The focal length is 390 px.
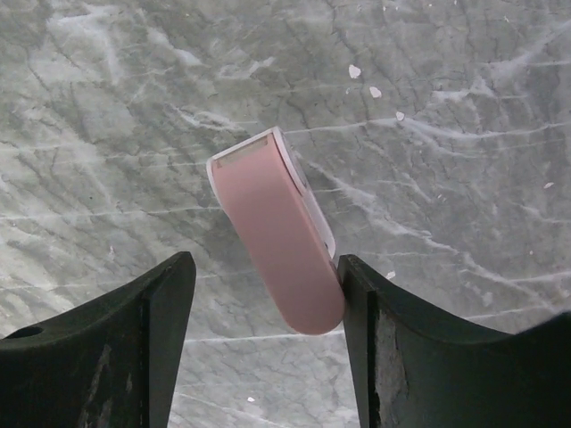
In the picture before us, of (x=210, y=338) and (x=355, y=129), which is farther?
(x=210, y=338)

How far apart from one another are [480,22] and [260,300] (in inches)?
5.47

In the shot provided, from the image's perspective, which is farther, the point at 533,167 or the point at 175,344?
the point at 533,167

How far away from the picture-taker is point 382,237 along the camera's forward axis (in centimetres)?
16.8

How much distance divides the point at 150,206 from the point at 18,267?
0.07 metres

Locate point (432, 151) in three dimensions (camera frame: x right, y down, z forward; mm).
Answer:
(56, -24, 149)

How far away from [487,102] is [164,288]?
0.13 metres

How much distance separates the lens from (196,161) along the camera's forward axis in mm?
144

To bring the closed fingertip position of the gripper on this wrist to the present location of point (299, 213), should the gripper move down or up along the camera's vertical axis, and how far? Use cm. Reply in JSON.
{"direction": "up", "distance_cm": 1.8}

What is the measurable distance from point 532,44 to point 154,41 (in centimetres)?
12.7

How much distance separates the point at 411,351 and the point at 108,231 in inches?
5.18

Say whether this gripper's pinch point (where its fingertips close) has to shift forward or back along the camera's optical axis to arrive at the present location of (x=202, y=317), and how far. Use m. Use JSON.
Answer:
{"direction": "forward", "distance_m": 0.034}

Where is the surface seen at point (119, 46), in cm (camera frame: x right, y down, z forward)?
(-5.4, -5.4, 12.3)

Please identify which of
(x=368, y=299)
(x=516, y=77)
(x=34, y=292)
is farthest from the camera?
(x=34, y=292)

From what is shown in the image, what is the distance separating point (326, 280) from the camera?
11.9 centimetres

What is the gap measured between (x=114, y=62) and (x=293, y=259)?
8.6cm

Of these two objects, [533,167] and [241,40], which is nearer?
[241,40]

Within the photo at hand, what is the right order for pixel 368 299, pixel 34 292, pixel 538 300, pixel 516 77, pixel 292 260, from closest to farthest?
pixel 368 299 → pixel 292 260 → pixel 516 77 → pixel 34 292 → pixel 538 300

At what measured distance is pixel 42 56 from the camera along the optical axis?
12.2cm

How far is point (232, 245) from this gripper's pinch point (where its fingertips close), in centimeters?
2.1

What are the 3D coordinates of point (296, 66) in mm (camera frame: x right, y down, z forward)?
(4, -50, 130)

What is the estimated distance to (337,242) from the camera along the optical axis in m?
0.17

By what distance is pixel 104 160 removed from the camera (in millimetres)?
141

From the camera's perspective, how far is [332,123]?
0.463 feet

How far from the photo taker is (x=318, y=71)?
131 mm

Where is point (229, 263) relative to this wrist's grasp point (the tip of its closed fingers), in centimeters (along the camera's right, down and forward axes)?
(-1.6, 0.4, 1.9)

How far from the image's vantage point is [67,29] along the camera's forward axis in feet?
0.39
